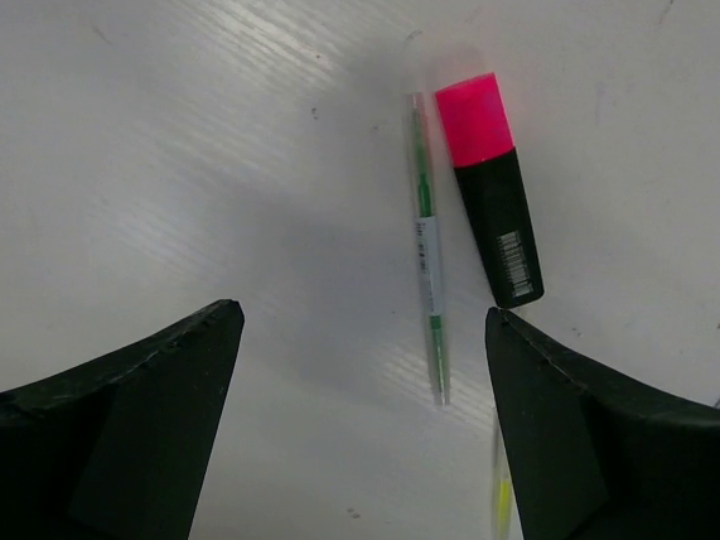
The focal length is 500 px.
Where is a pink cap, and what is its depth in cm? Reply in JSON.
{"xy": [476, 120], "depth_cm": 20.0}
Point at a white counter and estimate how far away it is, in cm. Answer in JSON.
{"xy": [167, 143], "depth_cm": 20.8}
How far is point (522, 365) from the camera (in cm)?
10.9
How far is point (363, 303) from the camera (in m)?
0.237
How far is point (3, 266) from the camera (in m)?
0.220
